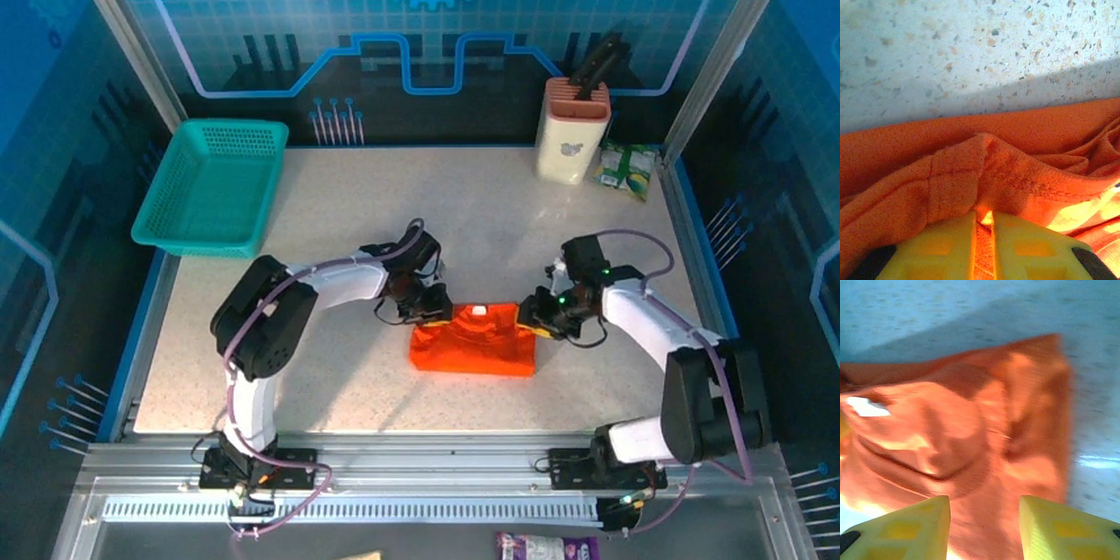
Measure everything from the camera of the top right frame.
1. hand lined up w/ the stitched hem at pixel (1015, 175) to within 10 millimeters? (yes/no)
No.
